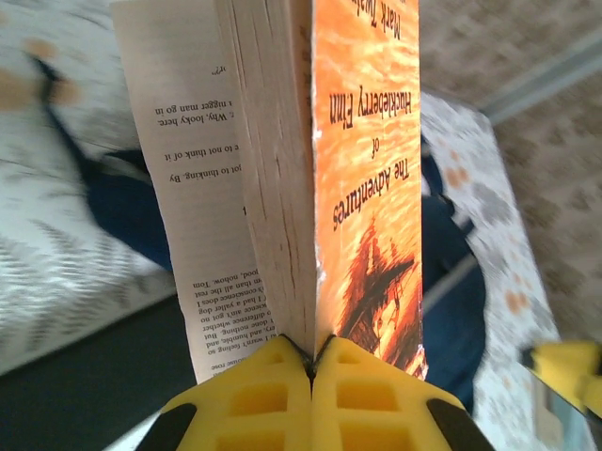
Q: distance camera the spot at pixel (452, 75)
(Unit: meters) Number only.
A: 0.701
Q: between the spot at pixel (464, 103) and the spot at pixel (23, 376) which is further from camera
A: spot at pixel (464, 103)
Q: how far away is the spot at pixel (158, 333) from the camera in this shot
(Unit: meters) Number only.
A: 0.255
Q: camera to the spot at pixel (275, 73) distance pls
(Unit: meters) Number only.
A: 0.076
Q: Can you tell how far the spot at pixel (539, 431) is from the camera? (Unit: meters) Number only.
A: 0.552
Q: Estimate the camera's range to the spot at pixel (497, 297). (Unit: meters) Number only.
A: 0.607
